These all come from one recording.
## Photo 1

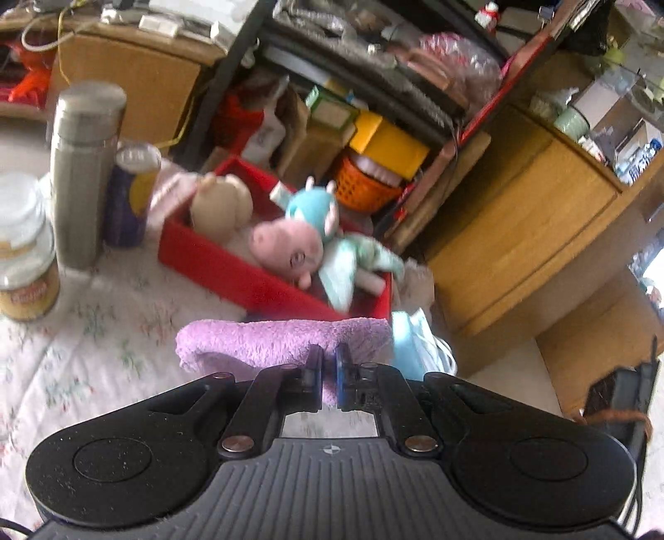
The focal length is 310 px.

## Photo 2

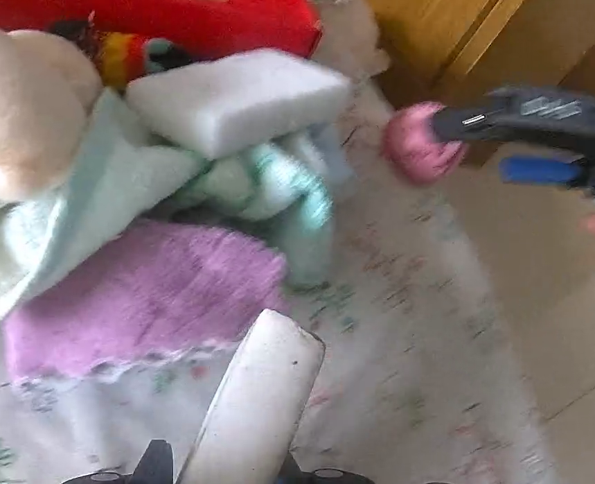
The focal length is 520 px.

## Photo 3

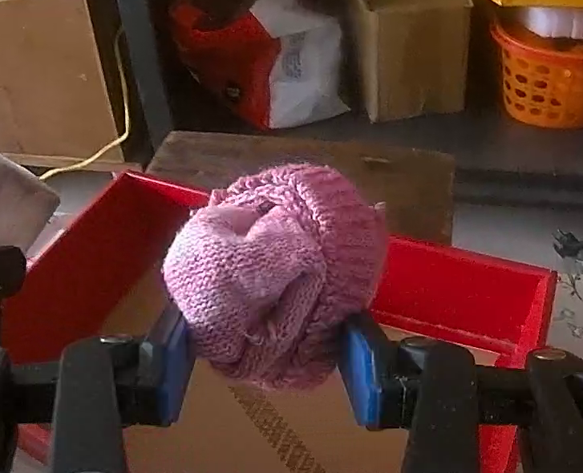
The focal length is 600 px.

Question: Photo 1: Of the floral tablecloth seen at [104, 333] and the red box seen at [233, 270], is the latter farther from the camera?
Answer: Yes.

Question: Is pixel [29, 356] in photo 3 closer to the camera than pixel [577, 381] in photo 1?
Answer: Yes.

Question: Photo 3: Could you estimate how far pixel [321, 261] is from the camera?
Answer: About 12.4cm.

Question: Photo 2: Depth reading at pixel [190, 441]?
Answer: About 18.6cm.

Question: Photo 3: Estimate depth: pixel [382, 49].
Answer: About 65.3cm.

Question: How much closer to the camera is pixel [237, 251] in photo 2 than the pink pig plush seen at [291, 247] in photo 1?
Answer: 14.8cm.

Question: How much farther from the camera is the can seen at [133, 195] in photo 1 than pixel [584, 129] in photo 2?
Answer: 4.7cm.

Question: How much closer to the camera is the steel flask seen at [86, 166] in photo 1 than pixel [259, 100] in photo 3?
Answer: 54.2cm.

